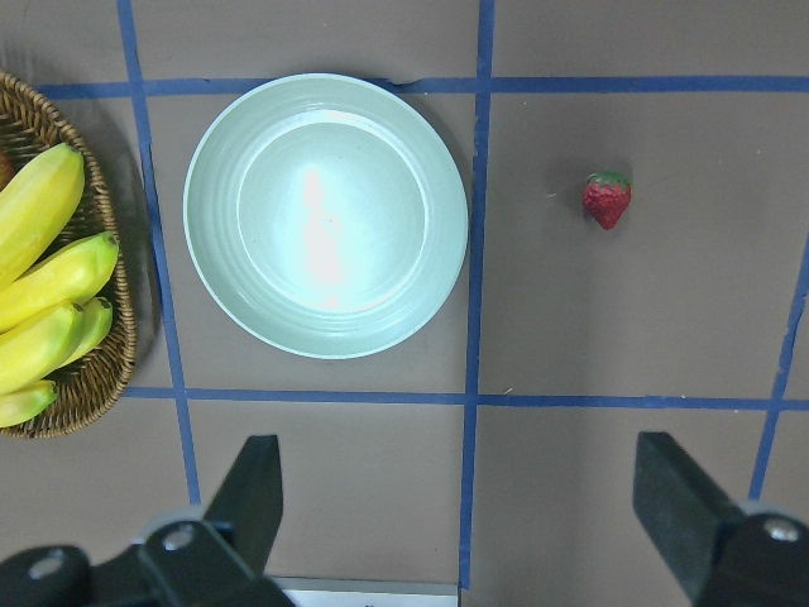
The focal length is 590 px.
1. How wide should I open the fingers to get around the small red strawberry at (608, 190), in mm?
31 millimeters
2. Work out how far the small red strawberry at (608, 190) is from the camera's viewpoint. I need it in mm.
394 millimeters
